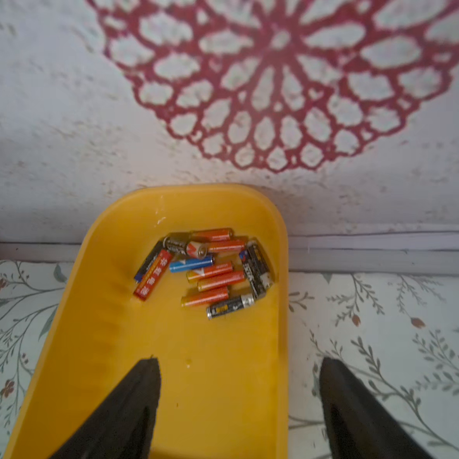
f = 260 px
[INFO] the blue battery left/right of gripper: left
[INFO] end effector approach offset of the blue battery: 0.15 meters
